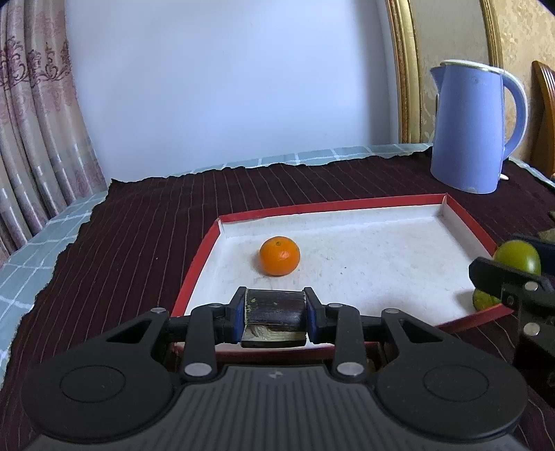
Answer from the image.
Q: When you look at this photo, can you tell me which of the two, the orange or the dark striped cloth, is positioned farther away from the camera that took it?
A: the dark striped cloth
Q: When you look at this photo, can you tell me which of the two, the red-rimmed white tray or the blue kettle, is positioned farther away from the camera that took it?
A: the blue kettle
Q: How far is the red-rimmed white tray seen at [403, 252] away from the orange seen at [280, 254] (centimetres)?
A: 13.7 cm
